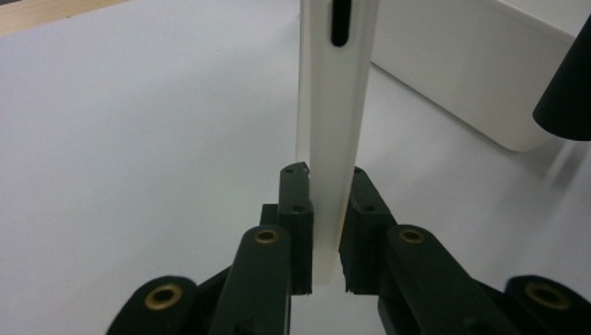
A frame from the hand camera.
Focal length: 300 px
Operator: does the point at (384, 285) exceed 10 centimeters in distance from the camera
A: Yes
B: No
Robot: B: No
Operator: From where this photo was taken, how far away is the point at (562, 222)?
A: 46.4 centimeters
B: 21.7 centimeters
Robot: B: 21.7 centimeters
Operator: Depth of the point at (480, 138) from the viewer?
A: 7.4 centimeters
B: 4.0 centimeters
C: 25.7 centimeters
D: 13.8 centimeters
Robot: C: 25.7 centimeters
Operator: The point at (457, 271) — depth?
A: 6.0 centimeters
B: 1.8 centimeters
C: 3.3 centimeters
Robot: A: 6.0 centimeters
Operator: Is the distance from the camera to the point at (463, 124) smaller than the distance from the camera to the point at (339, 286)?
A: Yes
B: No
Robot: B: No
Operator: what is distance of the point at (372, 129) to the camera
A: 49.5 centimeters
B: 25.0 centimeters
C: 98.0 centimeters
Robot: B: 25.0 centimeters
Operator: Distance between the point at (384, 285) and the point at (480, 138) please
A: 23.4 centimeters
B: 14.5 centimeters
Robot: A: 23.4 centimeters
